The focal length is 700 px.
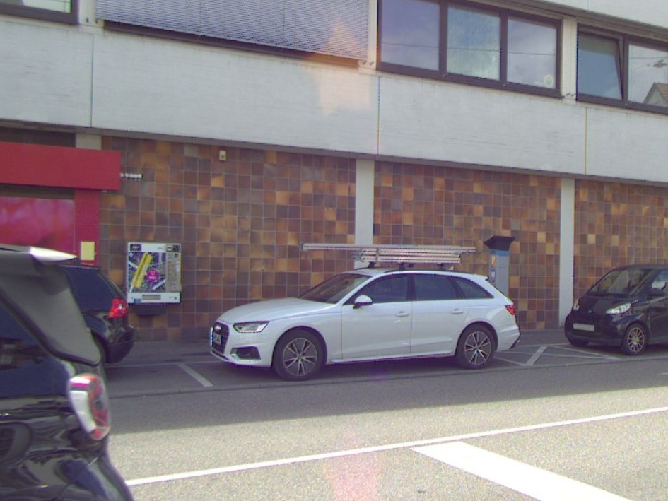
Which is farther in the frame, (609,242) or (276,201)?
(609,242)

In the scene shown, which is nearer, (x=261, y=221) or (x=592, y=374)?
(x=592, y=374)

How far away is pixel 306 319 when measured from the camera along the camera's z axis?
30.1 ft

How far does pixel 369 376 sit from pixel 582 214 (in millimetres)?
9273

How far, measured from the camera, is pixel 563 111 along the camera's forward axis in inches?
609

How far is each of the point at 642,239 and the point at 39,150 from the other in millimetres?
13714

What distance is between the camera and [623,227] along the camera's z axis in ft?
55.4

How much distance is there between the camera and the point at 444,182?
14.9 metres

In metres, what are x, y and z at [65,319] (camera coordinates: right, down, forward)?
(-0.96, 0.24, 2.57)

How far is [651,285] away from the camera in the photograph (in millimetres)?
12062

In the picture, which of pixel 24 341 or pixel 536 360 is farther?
pixel 536 360

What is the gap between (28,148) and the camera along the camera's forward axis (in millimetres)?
11657

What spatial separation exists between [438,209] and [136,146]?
20.5ft

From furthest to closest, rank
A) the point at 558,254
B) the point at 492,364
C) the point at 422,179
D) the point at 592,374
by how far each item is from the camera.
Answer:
the point at 558,254 → the point at 422,179 → the point at 492,364 → the point at 592,374

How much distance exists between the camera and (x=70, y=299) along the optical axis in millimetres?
2591

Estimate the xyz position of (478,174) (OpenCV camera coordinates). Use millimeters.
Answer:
(3216, -1604, 15254)

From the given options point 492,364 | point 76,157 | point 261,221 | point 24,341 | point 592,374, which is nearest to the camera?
point 24,341

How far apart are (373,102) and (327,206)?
2.18m

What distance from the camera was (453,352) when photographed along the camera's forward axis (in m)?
10.2

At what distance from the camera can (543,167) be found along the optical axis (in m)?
15.9

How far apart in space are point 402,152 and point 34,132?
6678mm

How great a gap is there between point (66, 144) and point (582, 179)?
1136 centimetres

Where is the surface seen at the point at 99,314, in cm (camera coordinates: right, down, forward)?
(-91, 24, 276)
